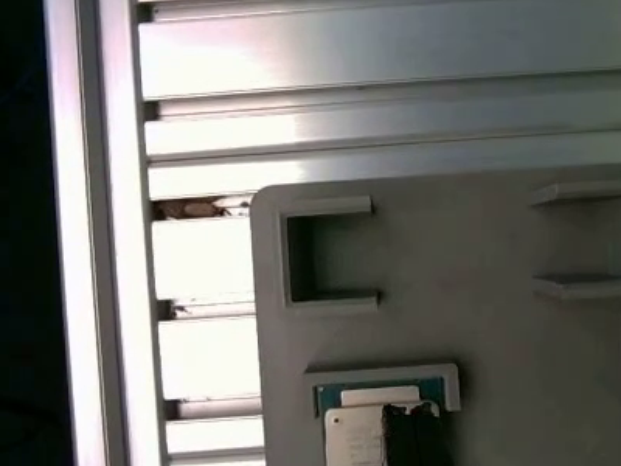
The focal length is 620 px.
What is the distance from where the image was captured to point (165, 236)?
254mm

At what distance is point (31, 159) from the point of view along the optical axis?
1.13 metres

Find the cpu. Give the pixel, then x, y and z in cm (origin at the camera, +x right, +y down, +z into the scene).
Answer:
[354, 429], at (1.6, 7.1, 22.4)

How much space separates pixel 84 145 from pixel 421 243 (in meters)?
0.14

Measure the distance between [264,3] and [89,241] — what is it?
118mm

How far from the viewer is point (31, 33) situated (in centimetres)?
112.7

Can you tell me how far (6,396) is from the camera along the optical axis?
113.3cm

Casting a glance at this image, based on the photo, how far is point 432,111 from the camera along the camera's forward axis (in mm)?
242

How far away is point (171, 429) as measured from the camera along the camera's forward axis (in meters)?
0.26

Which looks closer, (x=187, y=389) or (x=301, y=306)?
(x=301, y=306)

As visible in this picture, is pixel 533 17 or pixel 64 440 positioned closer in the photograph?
pixel 533 17

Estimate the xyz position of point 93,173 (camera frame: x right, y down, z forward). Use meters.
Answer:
(-0.086, -0.024, 0.257)

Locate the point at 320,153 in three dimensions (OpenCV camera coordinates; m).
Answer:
(0.005, -0.032, 0.247)

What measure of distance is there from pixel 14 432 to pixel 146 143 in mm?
1057

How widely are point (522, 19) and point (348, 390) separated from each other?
16.0 cm

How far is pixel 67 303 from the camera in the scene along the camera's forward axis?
0.26 meters

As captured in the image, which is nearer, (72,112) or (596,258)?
(596,258)

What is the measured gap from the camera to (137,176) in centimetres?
25.4

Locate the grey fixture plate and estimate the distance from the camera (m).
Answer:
[506, 342], 0.233 m
